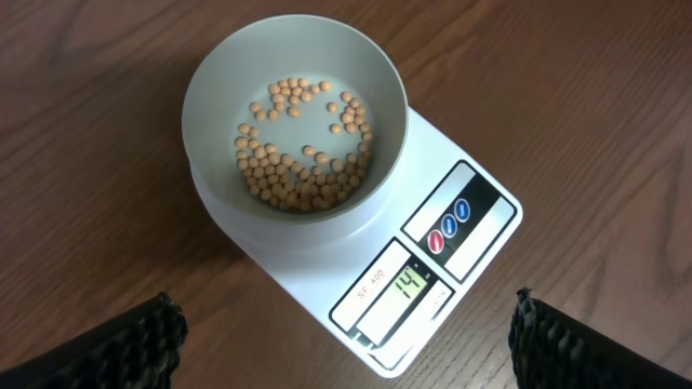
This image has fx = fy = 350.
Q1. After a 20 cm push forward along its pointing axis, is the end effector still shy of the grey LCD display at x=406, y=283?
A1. No

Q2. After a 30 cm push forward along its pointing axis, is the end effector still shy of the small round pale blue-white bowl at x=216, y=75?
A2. No

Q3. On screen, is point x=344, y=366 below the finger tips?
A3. Yes

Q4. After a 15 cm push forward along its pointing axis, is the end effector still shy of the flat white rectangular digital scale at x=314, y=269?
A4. No

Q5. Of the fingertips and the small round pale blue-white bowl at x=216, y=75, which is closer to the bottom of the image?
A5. The fingertips

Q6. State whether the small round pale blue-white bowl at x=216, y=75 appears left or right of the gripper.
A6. Left

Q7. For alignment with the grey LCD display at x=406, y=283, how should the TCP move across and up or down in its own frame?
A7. Right 0.04 m, down 0.08 m

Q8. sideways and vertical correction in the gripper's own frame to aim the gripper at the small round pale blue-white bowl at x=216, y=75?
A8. Left 0.07 m, up 0.05 m

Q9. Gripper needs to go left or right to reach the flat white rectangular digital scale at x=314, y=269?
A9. Left

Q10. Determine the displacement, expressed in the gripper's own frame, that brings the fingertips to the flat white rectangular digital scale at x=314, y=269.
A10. Left 0.02 m, down 0.07 m, forward 0.11 m

